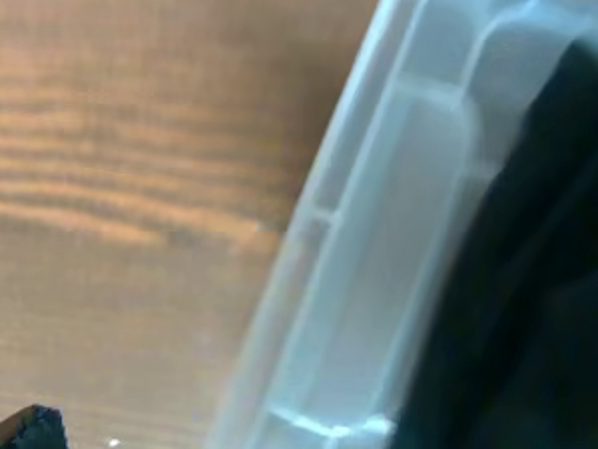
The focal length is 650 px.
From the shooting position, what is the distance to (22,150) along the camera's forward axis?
0.283 metres

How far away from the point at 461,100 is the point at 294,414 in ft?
0.465

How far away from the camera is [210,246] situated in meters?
0.266

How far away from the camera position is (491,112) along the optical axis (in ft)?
0.850

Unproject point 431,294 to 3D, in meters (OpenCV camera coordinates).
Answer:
(0.052, 0.027, 0.252)

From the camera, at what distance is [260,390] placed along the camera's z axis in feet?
0.835

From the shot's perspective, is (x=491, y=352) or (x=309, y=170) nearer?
(x=491, y=352)

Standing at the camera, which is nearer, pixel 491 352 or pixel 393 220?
pixel 491 352

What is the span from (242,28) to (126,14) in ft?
0.175

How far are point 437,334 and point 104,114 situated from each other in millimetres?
167

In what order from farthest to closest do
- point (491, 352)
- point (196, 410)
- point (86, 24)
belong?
1. point (86, 24)
2. point (196, 410)
3. point (491, 352)

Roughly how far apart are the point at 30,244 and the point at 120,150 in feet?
0.178

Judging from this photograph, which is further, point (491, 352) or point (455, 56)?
point (455, 56)

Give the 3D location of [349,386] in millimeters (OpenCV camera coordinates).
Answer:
(20, 62, 251)

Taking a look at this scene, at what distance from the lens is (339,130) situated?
0.875 feet

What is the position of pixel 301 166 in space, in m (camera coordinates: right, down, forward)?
(0.002, -0.024, 0.267)

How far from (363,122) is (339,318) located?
0.263 feet

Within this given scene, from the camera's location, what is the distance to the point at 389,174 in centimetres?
26.2

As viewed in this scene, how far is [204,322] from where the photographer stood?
26.2cm

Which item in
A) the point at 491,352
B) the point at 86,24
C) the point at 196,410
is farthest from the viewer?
the point at 86,24

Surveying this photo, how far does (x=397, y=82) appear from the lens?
266 millimetres

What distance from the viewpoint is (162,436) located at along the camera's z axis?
25.7 cm

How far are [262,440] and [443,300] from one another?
0.289 ft
